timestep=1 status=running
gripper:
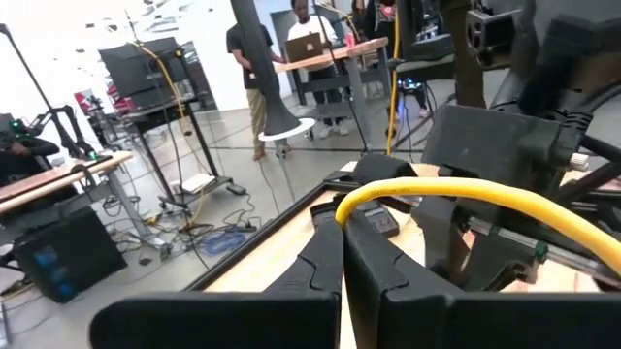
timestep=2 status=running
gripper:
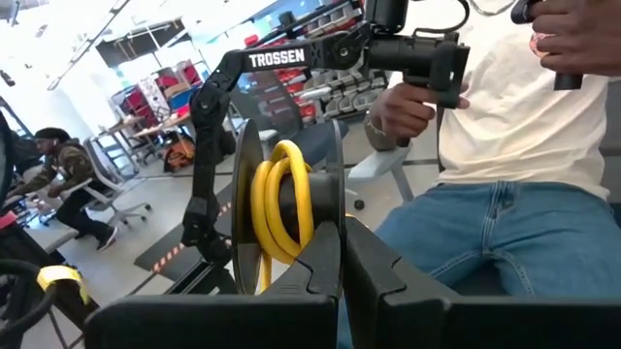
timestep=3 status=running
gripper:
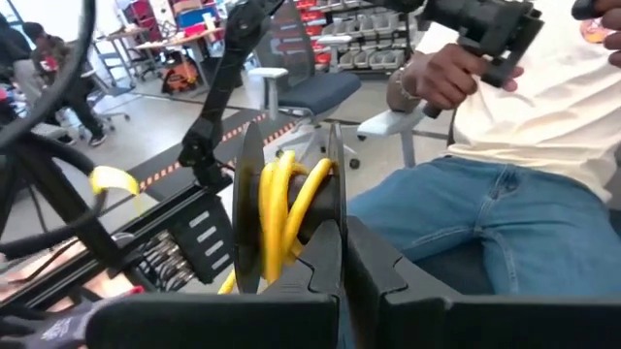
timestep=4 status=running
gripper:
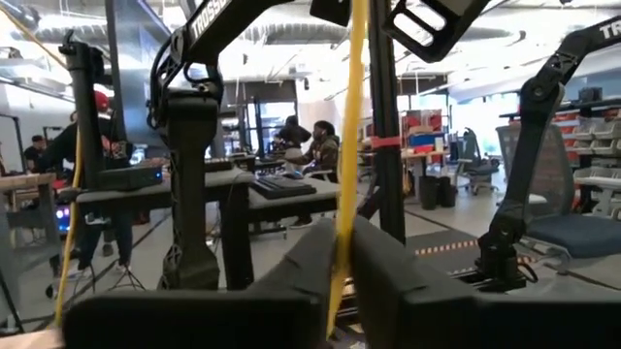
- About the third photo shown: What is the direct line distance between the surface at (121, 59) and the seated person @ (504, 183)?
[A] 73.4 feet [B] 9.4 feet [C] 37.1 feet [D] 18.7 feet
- [D]
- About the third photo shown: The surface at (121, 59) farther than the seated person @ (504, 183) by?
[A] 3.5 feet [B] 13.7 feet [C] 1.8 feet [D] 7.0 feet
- [B]
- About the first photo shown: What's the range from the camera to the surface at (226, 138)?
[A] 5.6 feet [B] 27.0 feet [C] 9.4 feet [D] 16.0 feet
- [D]
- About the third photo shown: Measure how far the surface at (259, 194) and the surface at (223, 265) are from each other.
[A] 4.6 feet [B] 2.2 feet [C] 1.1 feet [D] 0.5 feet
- [B]
